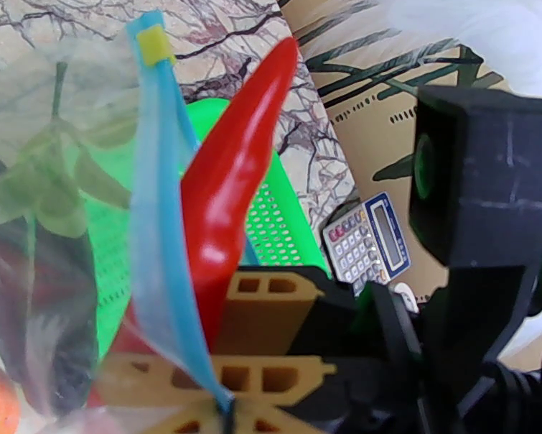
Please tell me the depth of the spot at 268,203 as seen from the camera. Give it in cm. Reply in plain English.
The range from the camera to the spot at 268,203 is 48.1cm.
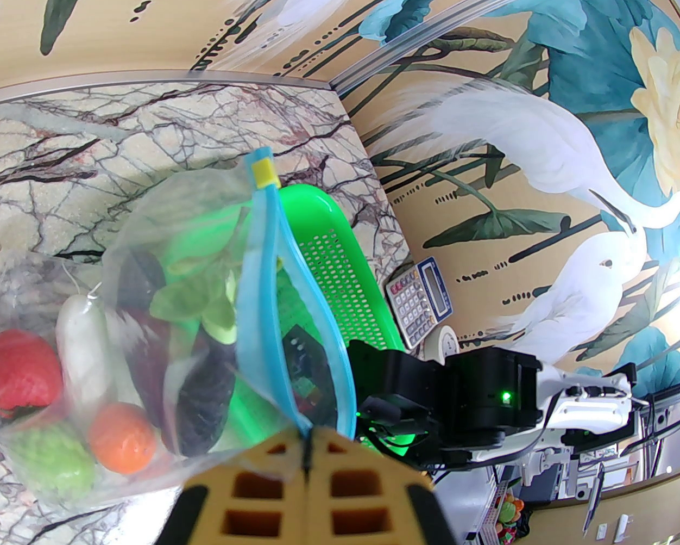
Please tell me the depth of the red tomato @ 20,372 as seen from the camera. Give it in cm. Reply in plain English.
The range from the camera to the red tomato @ 20,372 is 17.1cm.
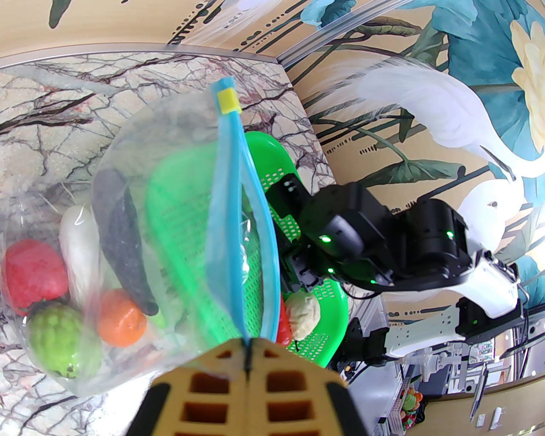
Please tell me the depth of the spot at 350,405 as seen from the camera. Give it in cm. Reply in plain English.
The range from the camera to the spot at 350,405 is 5.0cm.
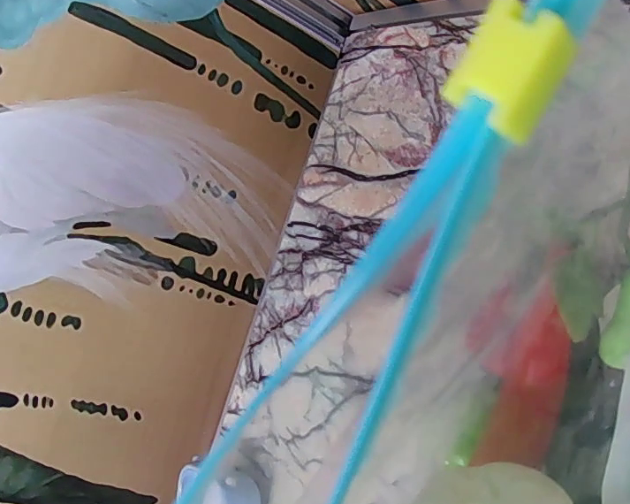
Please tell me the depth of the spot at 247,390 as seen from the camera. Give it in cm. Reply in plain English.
The range from the camera to the spot at 247,390 is 56.1cm.
